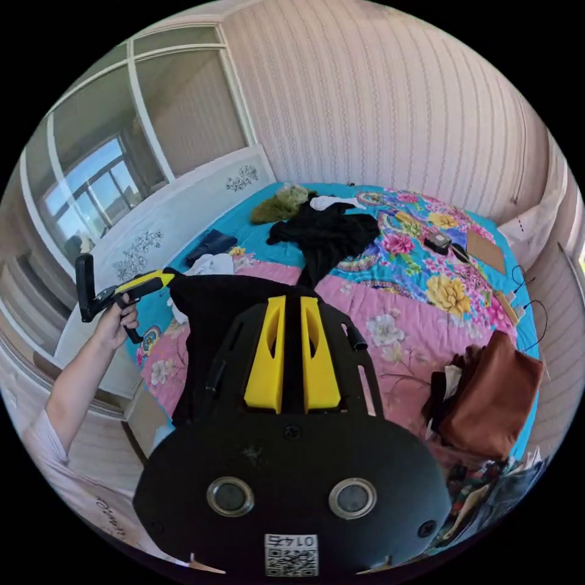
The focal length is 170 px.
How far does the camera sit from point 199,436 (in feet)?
0.13

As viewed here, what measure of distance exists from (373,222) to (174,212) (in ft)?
4.15

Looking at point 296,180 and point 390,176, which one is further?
point 296,180

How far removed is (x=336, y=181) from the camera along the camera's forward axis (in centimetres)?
132.7

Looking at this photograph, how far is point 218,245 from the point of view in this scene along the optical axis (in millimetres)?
931

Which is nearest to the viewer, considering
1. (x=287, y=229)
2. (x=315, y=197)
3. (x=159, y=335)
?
(x=159, y=335)

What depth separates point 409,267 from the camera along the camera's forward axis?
2.024ft

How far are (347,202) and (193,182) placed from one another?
1.12 meters

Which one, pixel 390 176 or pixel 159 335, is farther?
pixel 390 176

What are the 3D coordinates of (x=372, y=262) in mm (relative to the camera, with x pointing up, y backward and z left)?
(157, -672, -328)

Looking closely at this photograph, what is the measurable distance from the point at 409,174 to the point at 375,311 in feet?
4.17

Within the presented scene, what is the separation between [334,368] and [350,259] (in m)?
0.70

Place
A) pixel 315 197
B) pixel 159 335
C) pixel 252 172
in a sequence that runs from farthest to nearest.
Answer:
1. pixel 252 172
2. pixel 315 197
3. pixel 159 335

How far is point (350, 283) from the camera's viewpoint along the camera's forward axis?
0.63m

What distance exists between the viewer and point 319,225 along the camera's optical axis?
0.83 m

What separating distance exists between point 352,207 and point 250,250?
69.3cm

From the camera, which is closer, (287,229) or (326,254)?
(326,254)

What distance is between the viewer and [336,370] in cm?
7.1

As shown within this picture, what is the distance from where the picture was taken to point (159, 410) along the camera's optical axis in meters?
0.47

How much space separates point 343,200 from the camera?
1.02 metres

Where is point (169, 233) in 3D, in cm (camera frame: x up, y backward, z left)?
(45.9, -93.8, 85.9)

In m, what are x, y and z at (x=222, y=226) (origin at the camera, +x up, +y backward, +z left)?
(0.558, -1.164, 0.548)

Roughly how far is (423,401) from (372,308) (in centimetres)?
33.7
